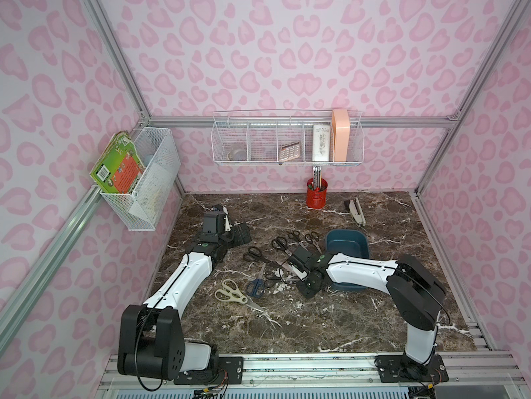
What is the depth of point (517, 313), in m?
0.760
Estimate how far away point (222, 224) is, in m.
0.698
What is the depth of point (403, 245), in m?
1.032
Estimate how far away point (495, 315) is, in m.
0.835
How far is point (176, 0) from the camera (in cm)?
71.8
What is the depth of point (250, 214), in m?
1.154
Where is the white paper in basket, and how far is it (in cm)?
(149, 199), 84.0 cm
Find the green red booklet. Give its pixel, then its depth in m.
(118, 169), 0.733 m
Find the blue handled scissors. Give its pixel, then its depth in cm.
(256, 288), 91.1 cm
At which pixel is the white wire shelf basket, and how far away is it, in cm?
(310, 137), 95.7 cm
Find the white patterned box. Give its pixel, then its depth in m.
(321, 134), 0.940 m
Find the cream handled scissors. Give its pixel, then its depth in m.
(231, 293), 0.902 m
